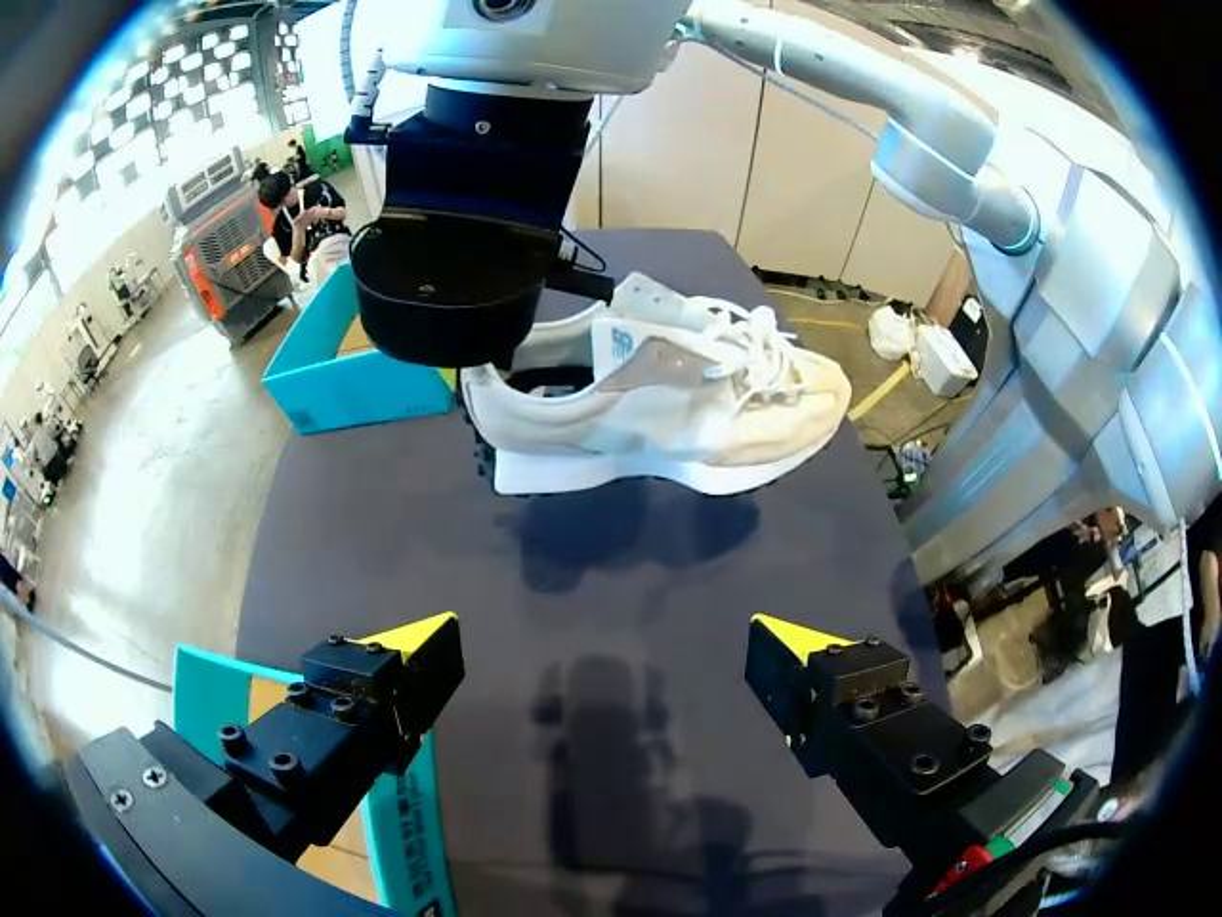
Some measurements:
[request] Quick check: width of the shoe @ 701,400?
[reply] I'd say 13 cm.
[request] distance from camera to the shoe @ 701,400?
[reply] The depth is 23 cm.
